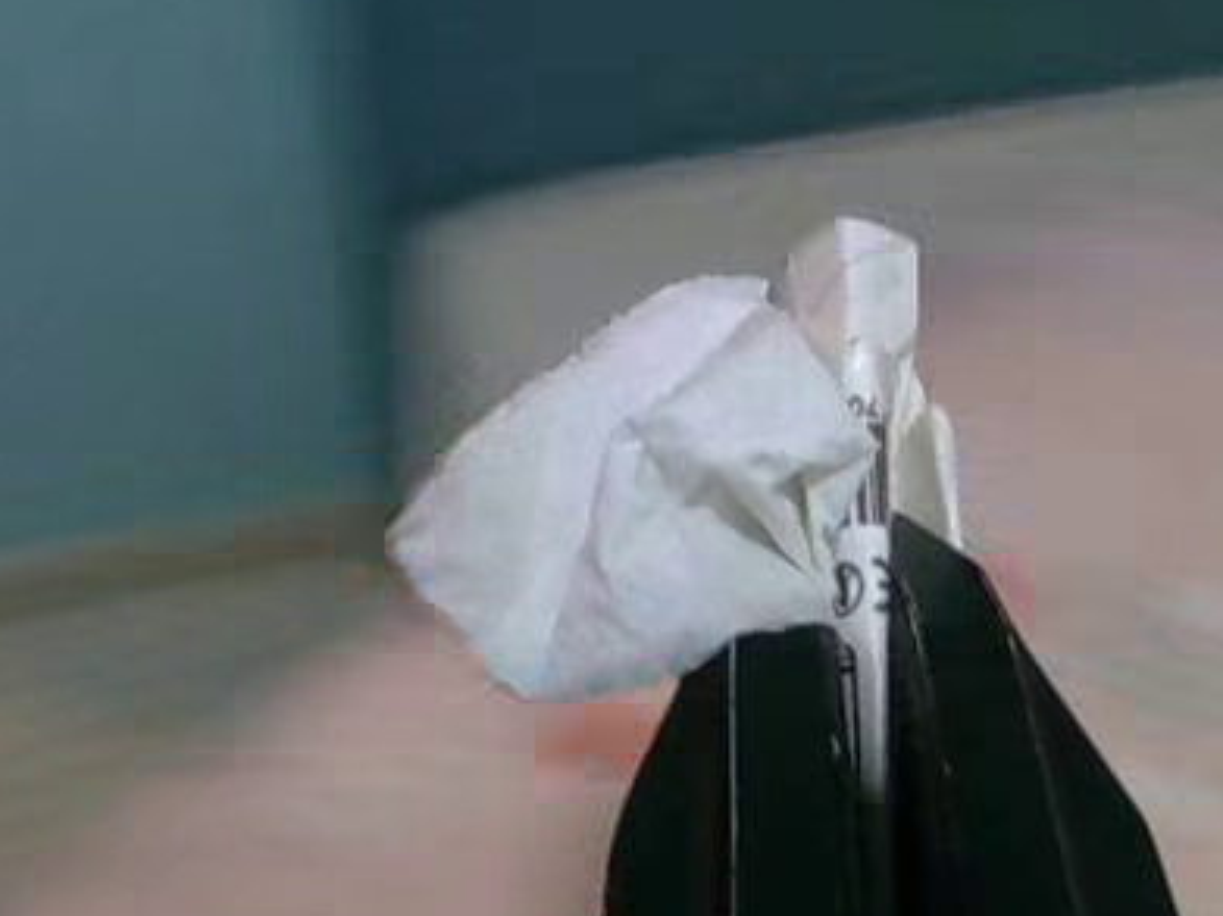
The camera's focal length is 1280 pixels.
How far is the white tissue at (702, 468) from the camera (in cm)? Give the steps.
True span: about 4.4 cm
Opposite edges: (392, 529), (945, 422)
Span in the image = sqrt((945 - 392)^2 + (529 - 422)^2) = 563 px
Distance from the camera = focal length * true span / span in the image = 1280 * 4.4 / 563 = 10.0 cm
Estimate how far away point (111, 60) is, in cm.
84.2
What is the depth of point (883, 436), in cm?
9.6
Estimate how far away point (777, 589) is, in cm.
8.8
